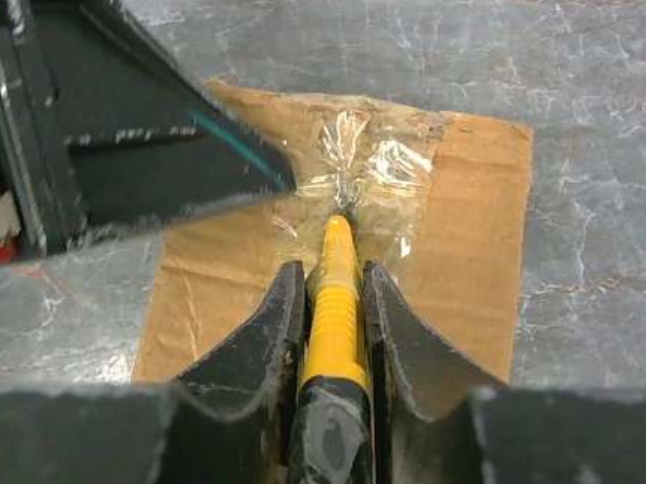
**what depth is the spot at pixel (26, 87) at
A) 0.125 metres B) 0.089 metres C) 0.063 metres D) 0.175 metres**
A) 0.125 metres

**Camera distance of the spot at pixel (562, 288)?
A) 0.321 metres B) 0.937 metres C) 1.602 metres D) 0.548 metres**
A) 0.321 metres

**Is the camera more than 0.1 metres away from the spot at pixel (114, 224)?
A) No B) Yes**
B) Yes

